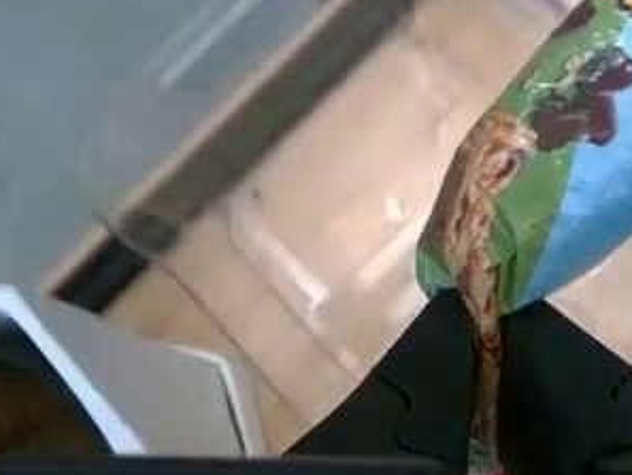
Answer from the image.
Operator: From this vantage point, how far off is point (264,105)? (in inches)
Robot: 13.6
Operator: Quick one: depth of point (552,231)? (in inches)
Robot: 3.5
Operator: what depth is point (520,103) at
(in inches)
Robot: 3.8
Operator: As seen in the photo, which lies farther from the camera: point (499,420) or point (469,1)?
Robot: point (469,1)
Operator: Please estimate how far point (281,301) lies from point (552,231). (in inches)
Robot: 10.1
Operator: Give an estimate of the distance between point (499,82) and point (520,103). (in inches)
Robot: 9.9
